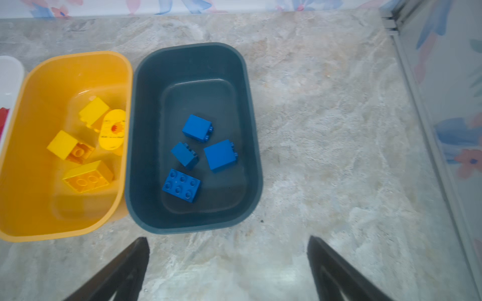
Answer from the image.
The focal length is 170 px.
### Looking at a see-through print of this image from behind, is the blue cube brick located at column 181, row 185 to the left or right of the square yellow brick located at column 93, row 176?
A. left B. right
A

### In a frame centered on the square yellow brick located at column 93, row 176 with image x pointing right, is the x coordinate of the blue cube brick located at column 181, row 185 negative or positive?
A. positive B. negative
A

